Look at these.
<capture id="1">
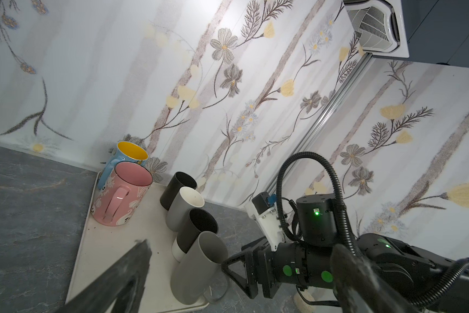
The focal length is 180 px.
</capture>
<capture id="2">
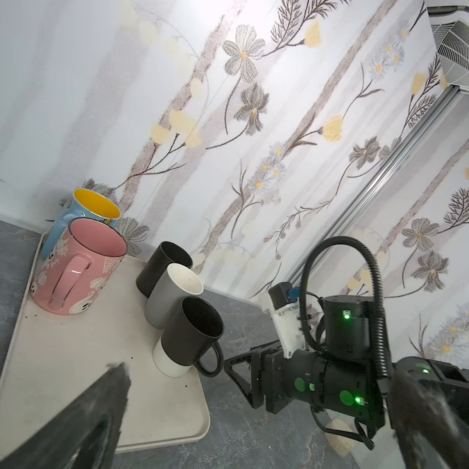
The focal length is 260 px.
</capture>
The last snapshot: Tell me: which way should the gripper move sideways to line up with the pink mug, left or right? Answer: left
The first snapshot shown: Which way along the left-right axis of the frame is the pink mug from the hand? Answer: left
